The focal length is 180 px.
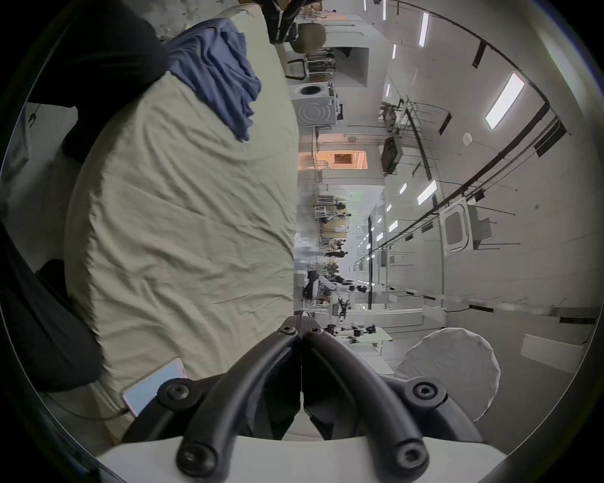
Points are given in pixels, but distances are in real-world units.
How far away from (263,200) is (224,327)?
430 millimetres

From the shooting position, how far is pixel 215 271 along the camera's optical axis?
38.0cm

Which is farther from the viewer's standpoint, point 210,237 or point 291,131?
point 291,131

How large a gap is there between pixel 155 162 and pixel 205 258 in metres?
0.219

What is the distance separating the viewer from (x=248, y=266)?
0.545 meters

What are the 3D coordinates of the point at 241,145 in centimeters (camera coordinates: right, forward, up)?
(-16.8, 42.9, 26.7)

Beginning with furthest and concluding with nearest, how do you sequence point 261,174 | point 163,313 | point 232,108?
1. point 261,174
2. point 232,108
3. point 163,313

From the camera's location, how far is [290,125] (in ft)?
2.713

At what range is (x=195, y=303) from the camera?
313 mm

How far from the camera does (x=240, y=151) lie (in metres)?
0.429

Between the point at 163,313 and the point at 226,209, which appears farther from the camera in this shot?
the point at 226,209

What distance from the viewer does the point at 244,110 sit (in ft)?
1.314

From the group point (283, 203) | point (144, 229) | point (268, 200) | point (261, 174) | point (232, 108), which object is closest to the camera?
point (144, 229)

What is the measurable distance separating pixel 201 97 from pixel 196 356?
55.7 centimetres

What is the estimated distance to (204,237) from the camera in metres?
0.340

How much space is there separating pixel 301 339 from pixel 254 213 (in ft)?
1.674

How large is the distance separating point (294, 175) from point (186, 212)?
0.798 m

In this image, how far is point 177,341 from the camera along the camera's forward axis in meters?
0.252

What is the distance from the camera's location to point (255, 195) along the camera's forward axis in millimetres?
548

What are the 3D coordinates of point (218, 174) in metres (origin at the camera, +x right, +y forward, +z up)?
(-0.191, 0.359, 0.154)

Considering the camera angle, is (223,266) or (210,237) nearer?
(210,237)

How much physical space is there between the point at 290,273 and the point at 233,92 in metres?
0.916

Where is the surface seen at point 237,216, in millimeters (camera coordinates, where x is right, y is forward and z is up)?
(-175, 457, 68)
